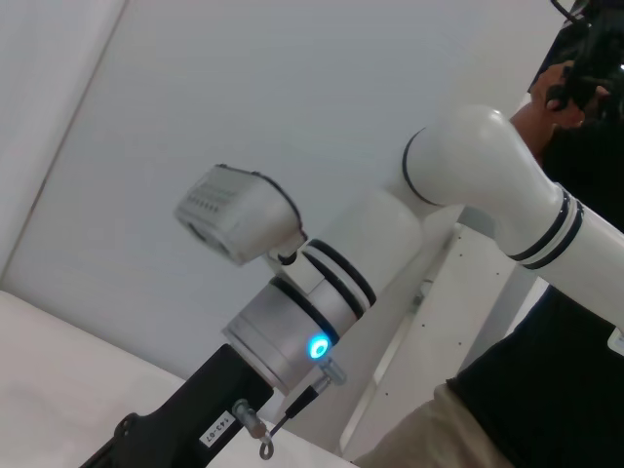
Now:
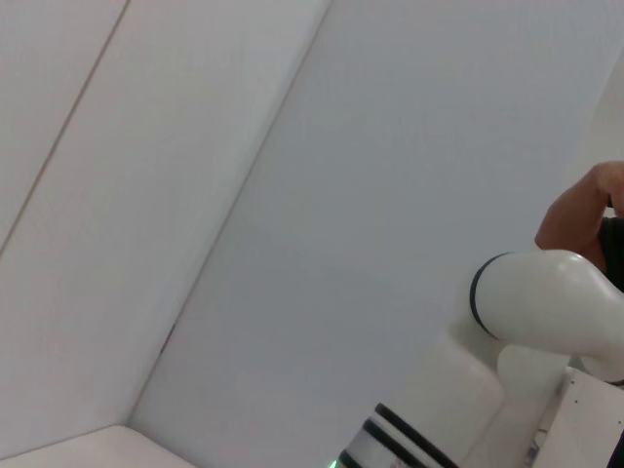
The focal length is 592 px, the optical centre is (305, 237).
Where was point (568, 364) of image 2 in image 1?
[458, 220]
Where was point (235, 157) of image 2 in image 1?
out of view
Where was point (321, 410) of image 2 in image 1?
[214, 271]
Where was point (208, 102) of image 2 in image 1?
out of view
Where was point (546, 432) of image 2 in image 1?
[432, 282]
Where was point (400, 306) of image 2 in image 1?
[300, 164]
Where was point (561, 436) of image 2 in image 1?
[444, 286]
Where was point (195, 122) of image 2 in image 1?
out of view
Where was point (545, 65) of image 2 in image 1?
out of view
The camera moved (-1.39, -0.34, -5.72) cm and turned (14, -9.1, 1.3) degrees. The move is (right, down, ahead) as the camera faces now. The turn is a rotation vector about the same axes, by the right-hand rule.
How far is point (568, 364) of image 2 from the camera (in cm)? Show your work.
In image 1: (458, 220)
Lens distortion: small
Without the rotation = (458, 220) rotated by (-14, 9.1, -1.3) degrees = (570, 365)
Parallax in x = 570 - 568 = 2 px, too small to triangulate
Estimated depth ≈ 160.0 cm
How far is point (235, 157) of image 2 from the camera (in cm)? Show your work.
In image 1: out of view, so can't triangulate
Estimated depth ≈ 76.4 cm
